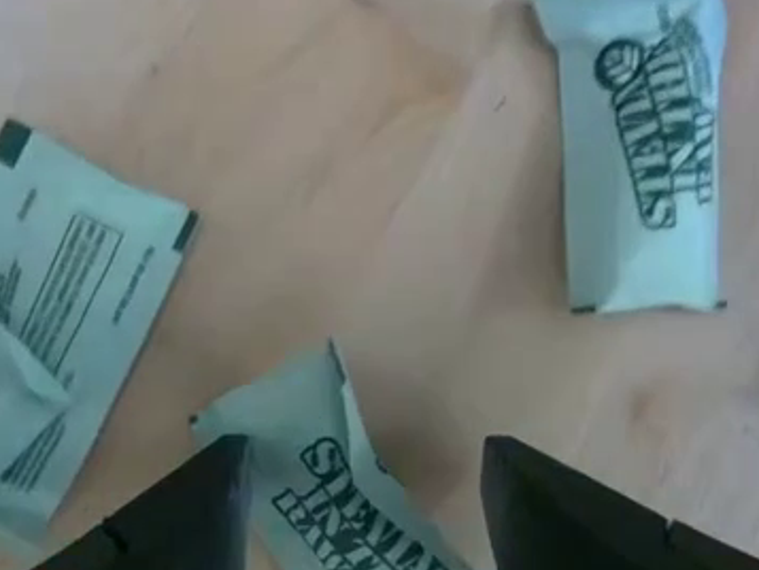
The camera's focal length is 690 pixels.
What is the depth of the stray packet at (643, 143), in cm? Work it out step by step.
Actual size ≈ 2.5 cm
Edge pixels: (565, 146), (718, 142)
Size in the image = √((718 - 565)² + (146 - 142)²) = 153 px
Depth = focal length × actual size / size in the image = 690 × 2.5 / 153 = 11.3 cm
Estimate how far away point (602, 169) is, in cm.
11.0
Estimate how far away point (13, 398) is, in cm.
10.1
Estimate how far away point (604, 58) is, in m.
0.11
